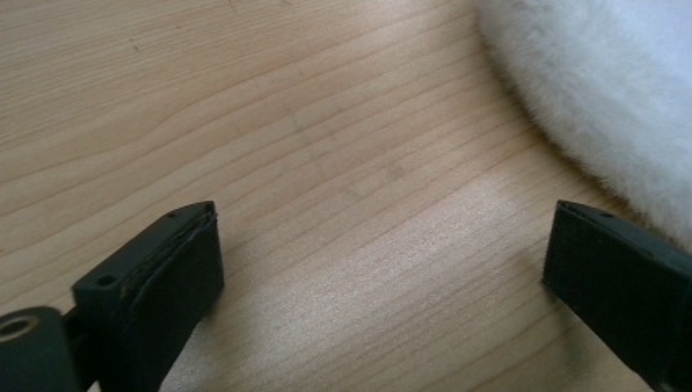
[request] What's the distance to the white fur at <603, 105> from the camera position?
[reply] Roughly 125 millimetres.
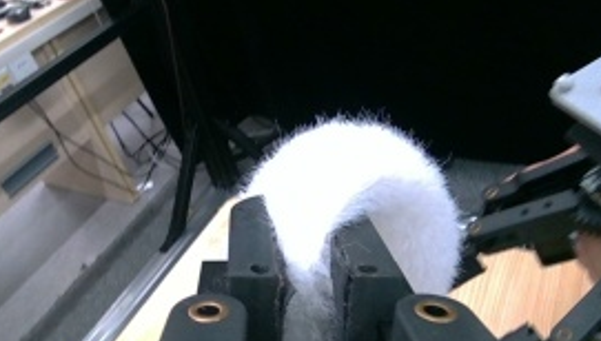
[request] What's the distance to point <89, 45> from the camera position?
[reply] Roughly 1192 millimetres.
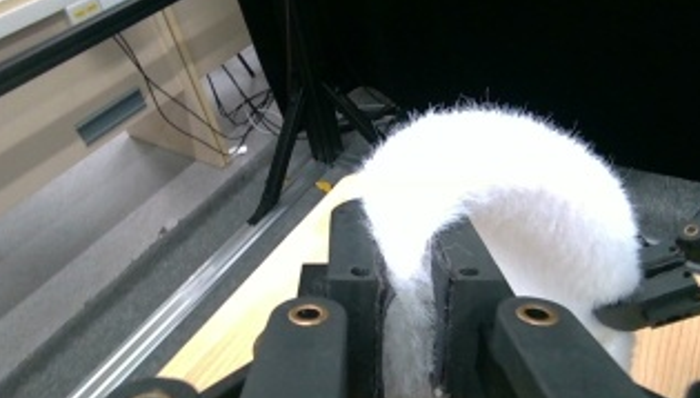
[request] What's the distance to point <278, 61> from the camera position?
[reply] Roughly 1407 millimetres.
